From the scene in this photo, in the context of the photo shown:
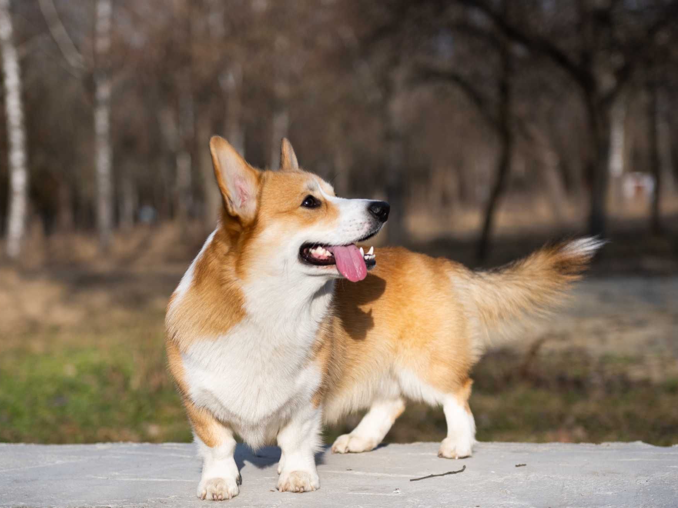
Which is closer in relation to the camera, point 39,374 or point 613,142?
point 39,374

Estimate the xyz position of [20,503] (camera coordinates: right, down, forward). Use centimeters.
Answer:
(-125, 99, 298)

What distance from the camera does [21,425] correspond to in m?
6.24

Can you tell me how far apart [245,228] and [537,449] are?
6.61 ft

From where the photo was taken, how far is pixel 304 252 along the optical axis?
306 centimetres

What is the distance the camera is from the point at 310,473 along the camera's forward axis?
3183 millimetres

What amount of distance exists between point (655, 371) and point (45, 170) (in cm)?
2857

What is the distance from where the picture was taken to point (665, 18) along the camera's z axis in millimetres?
13265

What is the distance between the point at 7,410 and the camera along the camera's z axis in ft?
21.7

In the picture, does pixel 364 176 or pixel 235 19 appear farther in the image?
pixel 364 176

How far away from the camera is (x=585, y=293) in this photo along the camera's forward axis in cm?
1169

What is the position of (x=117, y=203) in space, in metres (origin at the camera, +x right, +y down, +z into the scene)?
(-13.95, -3.18, 47.38)

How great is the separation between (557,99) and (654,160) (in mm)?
3401

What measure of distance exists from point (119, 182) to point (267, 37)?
897 inches

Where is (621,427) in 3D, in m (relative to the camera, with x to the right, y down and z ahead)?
(2.22, 1.36, 5.82)

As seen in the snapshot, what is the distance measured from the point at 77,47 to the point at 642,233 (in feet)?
52.9

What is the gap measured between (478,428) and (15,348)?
18.4ft

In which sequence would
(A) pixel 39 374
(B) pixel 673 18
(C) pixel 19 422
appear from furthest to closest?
(B) pixel 673 18 → (A) pixel 39 374 → (C) pixel 19 422

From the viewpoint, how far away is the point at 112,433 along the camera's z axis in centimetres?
609

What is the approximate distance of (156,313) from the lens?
10.7m

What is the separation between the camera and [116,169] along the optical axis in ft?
130

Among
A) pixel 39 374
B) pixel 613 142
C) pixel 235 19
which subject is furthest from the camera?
pixel 613 142

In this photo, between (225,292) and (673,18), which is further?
(673,18)
